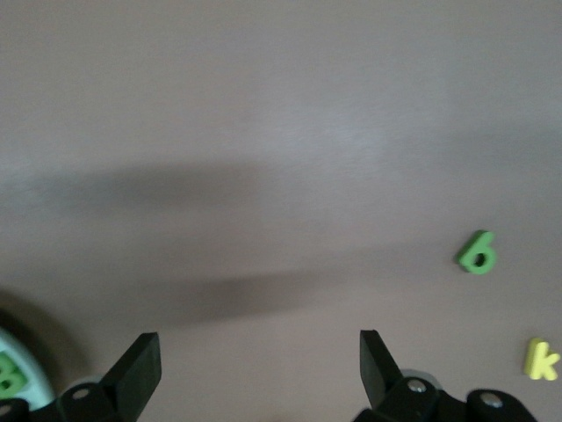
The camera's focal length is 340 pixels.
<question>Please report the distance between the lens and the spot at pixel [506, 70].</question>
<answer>About 0.249 metres.</answer>
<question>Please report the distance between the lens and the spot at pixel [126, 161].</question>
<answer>About 0.237 metres.</answer>
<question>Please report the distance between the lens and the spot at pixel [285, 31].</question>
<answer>About 0.233 metres.</answer>
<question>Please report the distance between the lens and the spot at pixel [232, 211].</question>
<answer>About 0.248 metres.</answer>
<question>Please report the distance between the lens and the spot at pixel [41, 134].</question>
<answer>About 0.230 metres.</answer>
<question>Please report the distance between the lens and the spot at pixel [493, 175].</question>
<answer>About 0.260 metres.</answer>
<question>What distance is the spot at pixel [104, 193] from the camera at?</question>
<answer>About 0.239 metres.</answer>
